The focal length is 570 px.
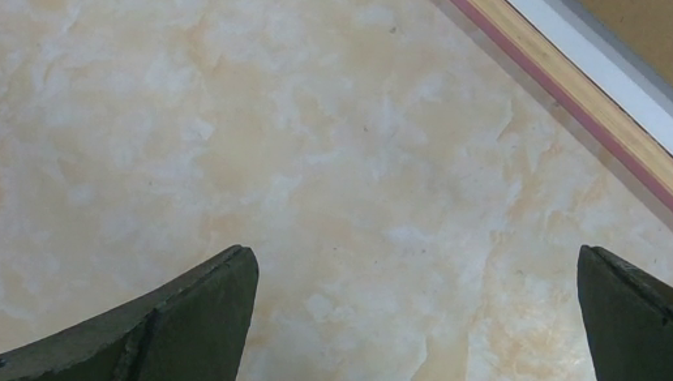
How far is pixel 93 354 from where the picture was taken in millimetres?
86

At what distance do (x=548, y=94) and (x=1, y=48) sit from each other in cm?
34.8

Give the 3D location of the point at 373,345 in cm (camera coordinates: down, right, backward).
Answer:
(9.0, 2.2, -32.8)

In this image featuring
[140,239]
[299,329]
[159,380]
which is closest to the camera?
[159,380]

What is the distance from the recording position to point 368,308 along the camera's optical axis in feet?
1.08

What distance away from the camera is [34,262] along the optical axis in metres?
0.37

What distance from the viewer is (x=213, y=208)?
1.162ft

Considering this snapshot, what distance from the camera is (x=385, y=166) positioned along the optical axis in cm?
33.6

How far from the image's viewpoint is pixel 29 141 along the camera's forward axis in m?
0.38

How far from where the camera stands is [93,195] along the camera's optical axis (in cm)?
36.9

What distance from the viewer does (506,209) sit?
0.32m

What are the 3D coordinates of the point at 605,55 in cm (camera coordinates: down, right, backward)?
(-8.1, 16.1, -31.7)

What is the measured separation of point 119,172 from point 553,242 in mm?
267

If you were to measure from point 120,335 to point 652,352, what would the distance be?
0.299 ft

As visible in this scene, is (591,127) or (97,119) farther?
(97,119)

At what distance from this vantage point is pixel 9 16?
39.3 cm

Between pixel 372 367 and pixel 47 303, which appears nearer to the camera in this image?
pixel 372 367

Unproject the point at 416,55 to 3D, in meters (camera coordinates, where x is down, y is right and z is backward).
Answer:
(-0.082, 0.049, -0.339)

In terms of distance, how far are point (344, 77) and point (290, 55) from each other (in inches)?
1.47

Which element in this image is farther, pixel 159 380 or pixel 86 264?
pixel 86 264

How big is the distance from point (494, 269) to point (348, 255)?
86 mm

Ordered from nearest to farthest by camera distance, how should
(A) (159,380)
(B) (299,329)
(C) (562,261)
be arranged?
(A) (159,380), (C) (562,261), (B) (299,329)

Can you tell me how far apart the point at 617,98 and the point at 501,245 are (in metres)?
0.11
